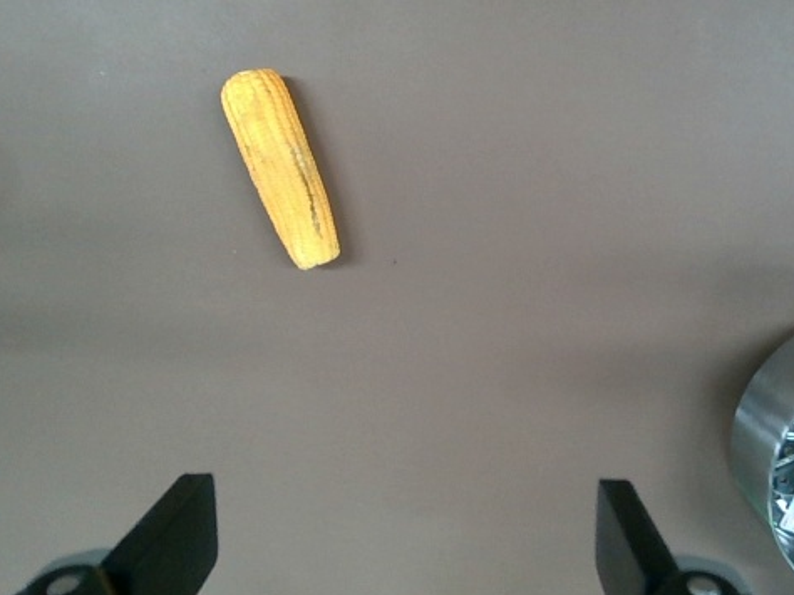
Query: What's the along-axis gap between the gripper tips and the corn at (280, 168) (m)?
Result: 0.325 m forward.
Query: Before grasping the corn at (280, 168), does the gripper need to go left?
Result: Yes.
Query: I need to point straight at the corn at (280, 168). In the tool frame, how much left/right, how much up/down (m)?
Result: 0.114 m left, 0.088 m up.
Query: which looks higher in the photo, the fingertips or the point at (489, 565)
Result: The fingertips.
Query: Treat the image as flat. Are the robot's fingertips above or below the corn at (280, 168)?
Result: Below.
